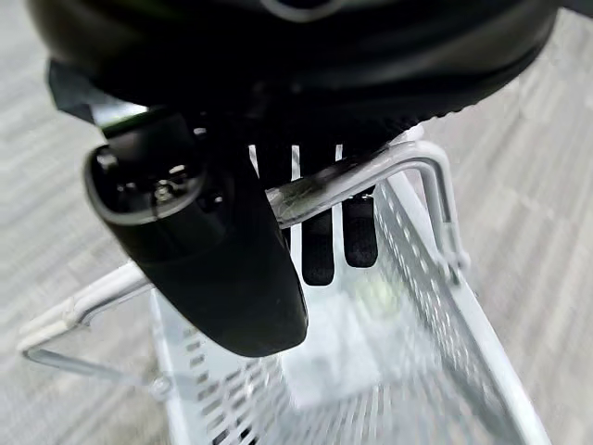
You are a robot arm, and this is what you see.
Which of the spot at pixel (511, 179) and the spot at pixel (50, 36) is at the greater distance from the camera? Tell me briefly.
The spot at pixel (511, 179) lies farther out.

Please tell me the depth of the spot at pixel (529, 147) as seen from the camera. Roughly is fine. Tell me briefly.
0.91m.

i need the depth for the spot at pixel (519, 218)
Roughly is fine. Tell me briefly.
Estimated at 0.77m.

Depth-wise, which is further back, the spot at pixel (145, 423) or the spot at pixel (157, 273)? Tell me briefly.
the spot at pixel (145, 423)

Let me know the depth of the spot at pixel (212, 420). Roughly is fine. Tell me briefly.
Looks like 0.27m.

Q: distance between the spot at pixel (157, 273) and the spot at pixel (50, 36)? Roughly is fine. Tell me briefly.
Just about 0.05m.

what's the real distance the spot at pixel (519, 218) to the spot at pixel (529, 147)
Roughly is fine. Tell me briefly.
0.31m or so.

